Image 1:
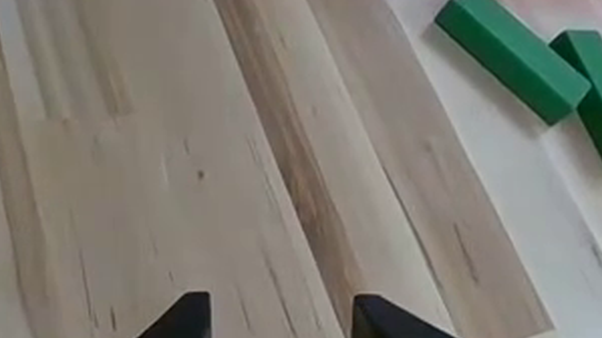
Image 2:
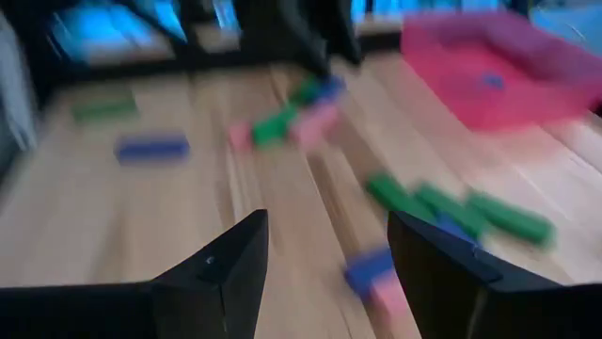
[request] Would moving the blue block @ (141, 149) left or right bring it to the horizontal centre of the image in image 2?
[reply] right
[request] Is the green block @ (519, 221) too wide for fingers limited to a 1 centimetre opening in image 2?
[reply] yes
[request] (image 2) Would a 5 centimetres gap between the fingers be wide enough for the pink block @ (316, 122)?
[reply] yes
